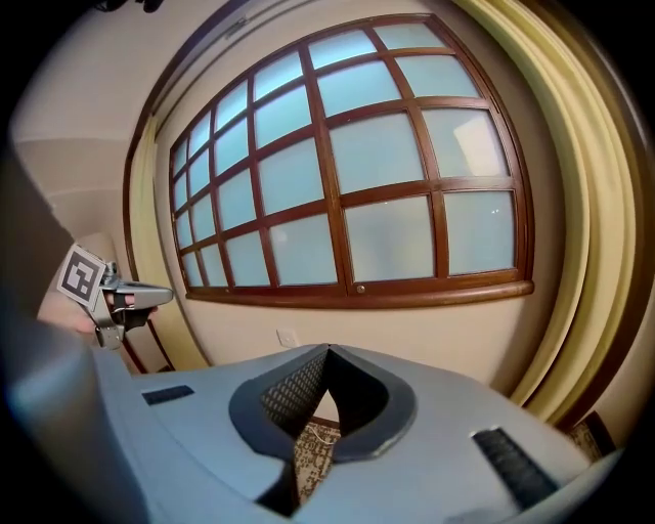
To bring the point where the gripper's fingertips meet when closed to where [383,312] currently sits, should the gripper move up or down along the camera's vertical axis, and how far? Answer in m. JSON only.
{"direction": "down", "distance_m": 0.090}

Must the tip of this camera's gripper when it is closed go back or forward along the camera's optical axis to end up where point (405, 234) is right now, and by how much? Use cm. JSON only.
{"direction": "forward", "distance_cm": 26.7}

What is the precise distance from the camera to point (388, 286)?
414mm

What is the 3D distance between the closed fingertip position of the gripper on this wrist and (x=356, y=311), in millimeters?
371

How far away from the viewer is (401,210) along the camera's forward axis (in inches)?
14.35

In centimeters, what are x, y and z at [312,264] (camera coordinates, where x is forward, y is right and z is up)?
(48.6, -4.7, -0.3)

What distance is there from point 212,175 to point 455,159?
0.91 metres

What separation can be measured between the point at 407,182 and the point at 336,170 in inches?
7.76

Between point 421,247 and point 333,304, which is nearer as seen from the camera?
point 421,247

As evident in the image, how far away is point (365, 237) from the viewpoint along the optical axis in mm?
415

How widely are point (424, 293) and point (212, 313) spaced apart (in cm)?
103.3

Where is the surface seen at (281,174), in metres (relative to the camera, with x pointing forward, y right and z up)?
(0.453, -0.149, 0.291)

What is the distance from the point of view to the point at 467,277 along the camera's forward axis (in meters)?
0.33

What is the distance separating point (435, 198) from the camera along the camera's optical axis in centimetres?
32.7

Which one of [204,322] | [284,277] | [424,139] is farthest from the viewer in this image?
[204,322]

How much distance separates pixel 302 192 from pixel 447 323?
579 millimetres

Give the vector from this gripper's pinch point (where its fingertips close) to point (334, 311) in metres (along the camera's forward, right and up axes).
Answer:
(0.372, 0.028, -0.100)

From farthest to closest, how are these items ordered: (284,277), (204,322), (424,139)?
1. (204,322)
2. (284,277)
3. (424,139)

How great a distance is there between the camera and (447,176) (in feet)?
0.98

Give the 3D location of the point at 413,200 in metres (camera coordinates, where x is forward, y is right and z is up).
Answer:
(0.348, 0.220, 0.162)

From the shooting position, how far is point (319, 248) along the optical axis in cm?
46.5

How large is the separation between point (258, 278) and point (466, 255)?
69.5 cm

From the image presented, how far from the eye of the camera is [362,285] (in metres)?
0.44

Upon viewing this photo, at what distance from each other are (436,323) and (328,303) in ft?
1.08

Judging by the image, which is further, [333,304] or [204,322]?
[204,322]

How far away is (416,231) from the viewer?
0.36 meters
